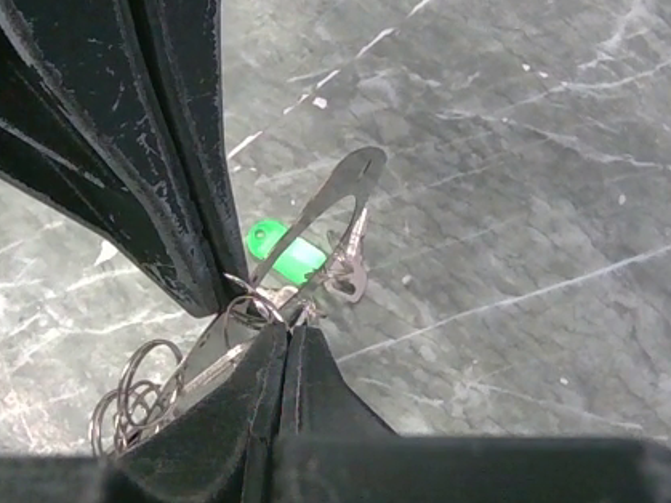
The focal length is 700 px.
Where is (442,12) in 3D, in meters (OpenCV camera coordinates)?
(0.063, -0.141, 0.410)

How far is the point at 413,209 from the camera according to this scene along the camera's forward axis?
0.385 metres

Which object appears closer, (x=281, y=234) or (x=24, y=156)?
(x=24, y=156)

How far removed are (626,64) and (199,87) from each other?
0.354 m

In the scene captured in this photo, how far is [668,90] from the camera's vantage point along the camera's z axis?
1.336 feet

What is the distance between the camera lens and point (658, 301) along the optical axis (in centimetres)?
38.2

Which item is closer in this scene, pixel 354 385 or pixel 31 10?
pixel 31 10

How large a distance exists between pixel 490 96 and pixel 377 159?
7.7cm

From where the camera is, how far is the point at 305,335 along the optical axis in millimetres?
135

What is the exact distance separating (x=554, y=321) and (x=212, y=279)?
0.882ft

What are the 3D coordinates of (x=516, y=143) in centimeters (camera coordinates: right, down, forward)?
(10.2, -6.1, 39.6)

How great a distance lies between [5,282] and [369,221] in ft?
0.649

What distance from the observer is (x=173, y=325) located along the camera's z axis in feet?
1.200

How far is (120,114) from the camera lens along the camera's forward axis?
0.114m

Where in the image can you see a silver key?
(205, 353)

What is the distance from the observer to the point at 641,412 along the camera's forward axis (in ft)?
1.210

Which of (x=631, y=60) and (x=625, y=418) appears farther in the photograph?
(x=631, y=60)

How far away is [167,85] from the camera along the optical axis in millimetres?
119
